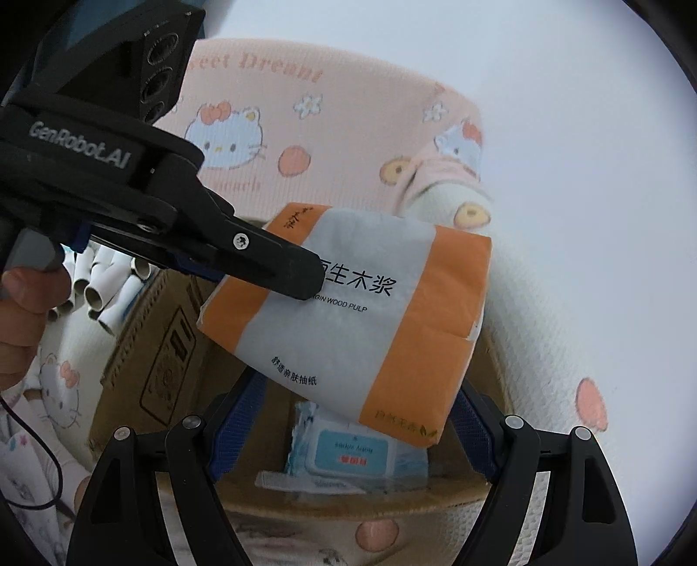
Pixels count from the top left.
**Question:** Estimate depth: the surface at (443, 180). Roughly is fine.
**Answer:** The depth is 402 millimetres.

**Question:** How far is the surface at (443, 180) from the surface at (434, 378)? Roughly is fine.
**Answer:** It's about 403 millimetres.

**Question:** Measure the surface at (437, 193) to the surface at (286, 356), straight line. Roughly is fine.
**Answer:** Around 387 millimetres.

**Question:** Camera-to-surface at (286, 356) range? Roughly is fine.
**Answer:** Approximately 102 millimetres.

**Question:** 210 millimetres — is the surface at (544, 171) closer than that to the camera?
**Answer:** nope

**Question:** How far from the camera would you say the surface at (562, 362) is? Roughly is fine.
**Answer:** It's roughly 179 millimetres from the lens.

